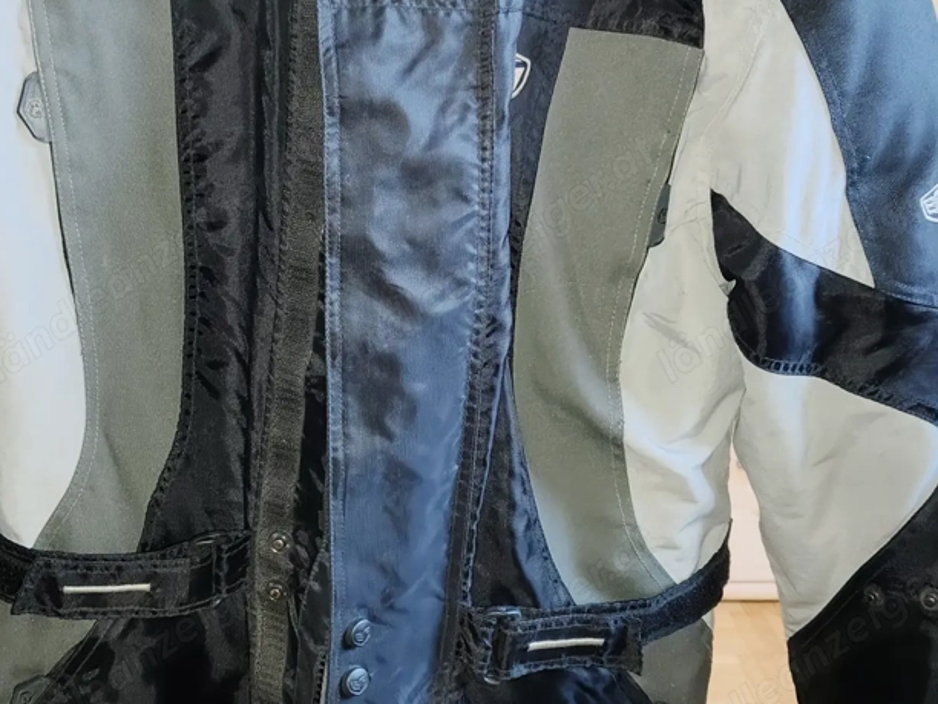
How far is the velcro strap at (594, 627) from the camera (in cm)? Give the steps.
Edges: (462, 661), (721, 597)
Physical size ~ 15.8 cm
Apparent size = sqrt((721 - 462)**2 + (661 - 597)**2) = 267 px
Focal length ~ 1420 px
Distance from the camera = focal length * physical size / apparent size = 1420 * 15.8 / 267 = 84.0 cm
